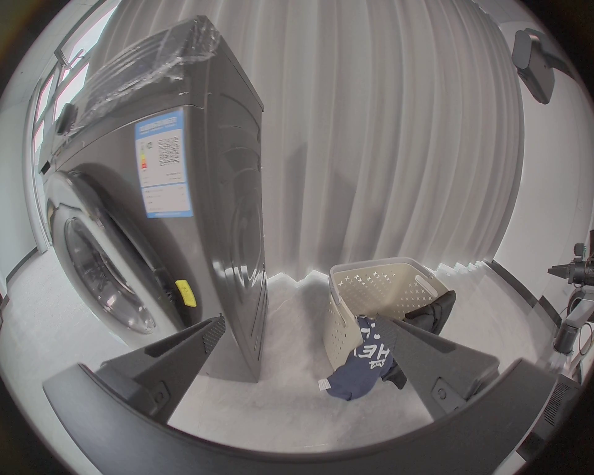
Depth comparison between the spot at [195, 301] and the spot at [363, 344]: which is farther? spot at [363, 344]
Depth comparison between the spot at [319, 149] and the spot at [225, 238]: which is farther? spot at [319, 149]
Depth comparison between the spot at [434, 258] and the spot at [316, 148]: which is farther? spot at [434, 258]
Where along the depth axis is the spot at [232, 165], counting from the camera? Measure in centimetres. 23.7
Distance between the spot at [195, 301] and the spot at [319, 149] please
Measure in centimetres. 68.0
